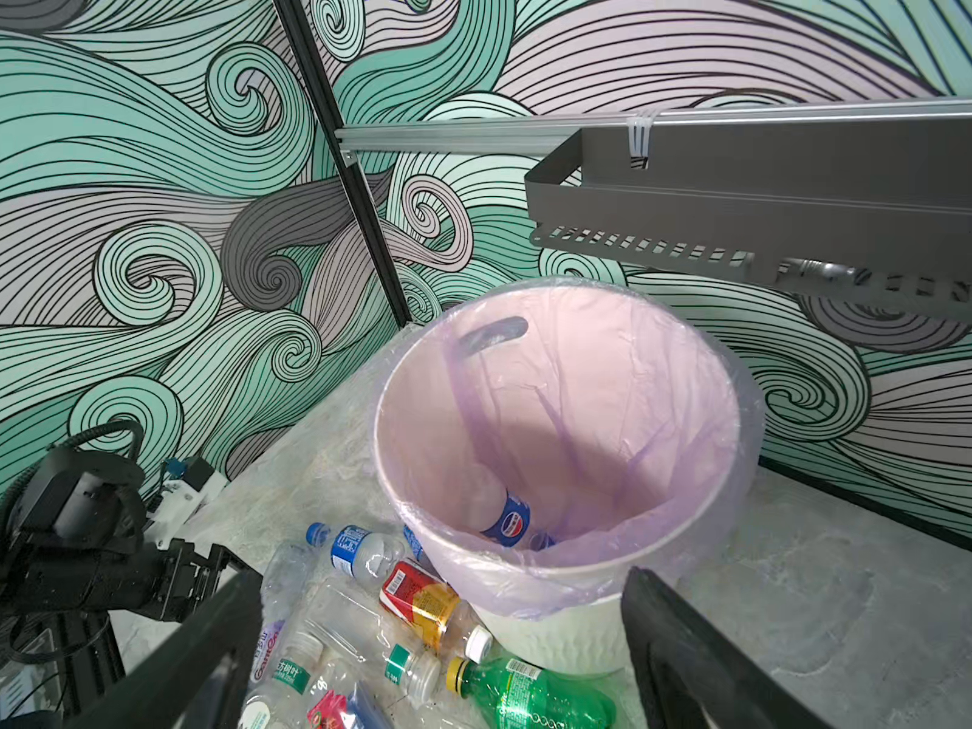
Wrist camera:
Is moving left what the green bottle at 522,697 must do to come in line with the stationary gripper? Format: JSON
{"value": true}
If the gripper were moved 33cm forward, would its fingertips pass beyond the yellow cap at 457,664? Format: JSON
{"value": true}
Quick check: does the orange-red label at 420,598 need to move right to match the stationary gripper's horizontal position? Format: JSON
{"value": true}
gripper needs to line up with the yellow cap at 457,664. which way should it move sideways, left or right? Format: JSON
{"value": "right"}
